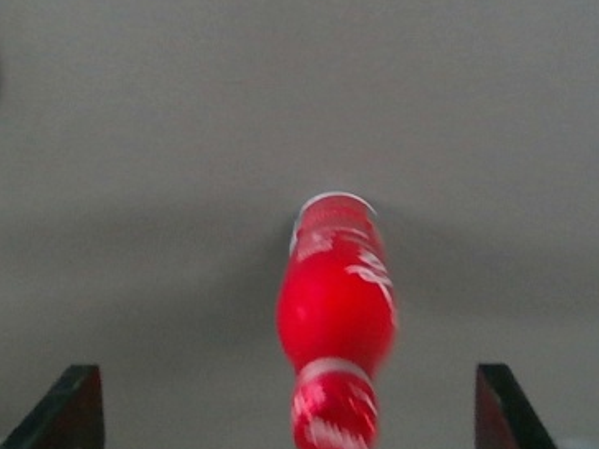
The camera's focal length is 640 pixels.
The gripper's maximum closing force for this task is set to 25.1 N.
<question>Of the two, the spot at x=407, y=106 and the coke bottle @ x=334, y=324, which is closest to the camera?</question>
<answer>The coke bottle @ x=334, y=324.</answer>
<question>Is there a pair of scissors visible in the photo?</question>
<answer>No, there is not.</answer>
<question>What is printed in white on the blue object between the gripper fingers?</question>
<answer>The object is red, not blue.</answer>
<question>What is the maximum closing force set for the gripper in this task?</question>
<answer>The maximum closing force is set to 25.1 N.</answer>
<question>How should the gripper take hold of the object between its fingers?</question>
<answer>Close the fingers gently and evenly around its body so that it is neither crushed nor tipped over.</answer>
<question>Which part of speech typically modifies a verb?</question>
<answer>An adverb.</answer>
